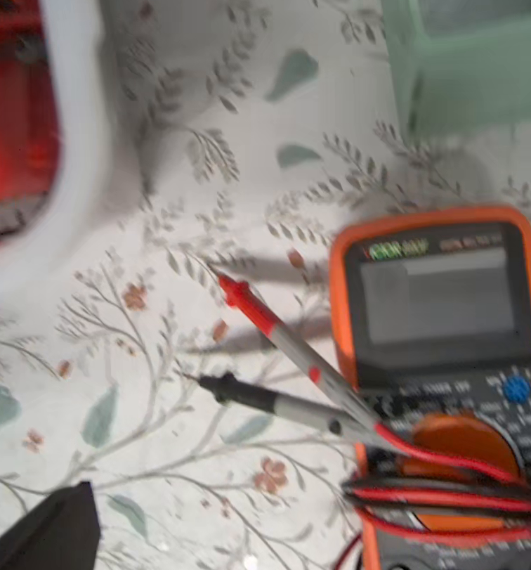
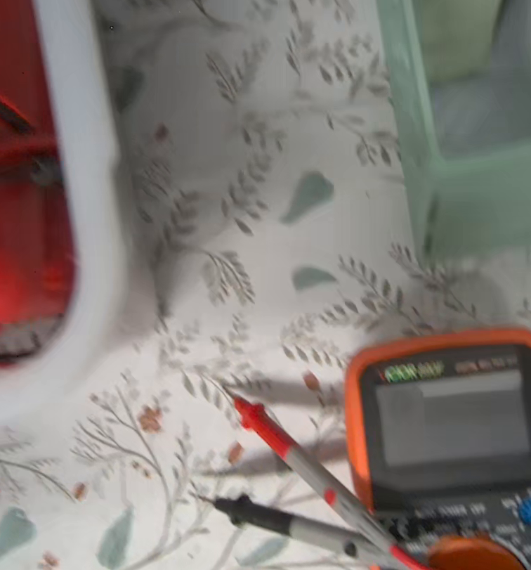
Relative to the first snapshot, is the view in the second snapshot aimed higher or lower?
Higher.
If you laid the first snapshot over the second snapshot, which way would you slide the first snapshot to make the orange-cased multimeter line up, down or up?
Down.
